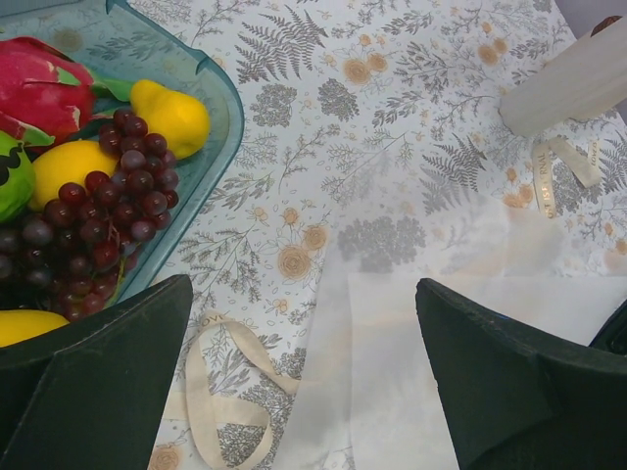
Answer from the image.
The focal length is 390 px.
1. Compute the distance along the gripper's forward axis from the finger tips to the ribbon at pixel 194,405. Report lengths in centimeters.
3.3 cm.
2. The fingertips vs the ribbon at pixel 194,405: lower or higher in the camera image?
Higher.
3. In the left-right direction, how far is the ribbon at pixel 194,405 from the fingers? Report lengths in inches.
Left by 4.3 in.
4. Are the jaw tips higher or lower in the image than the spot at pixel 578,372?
Higher.
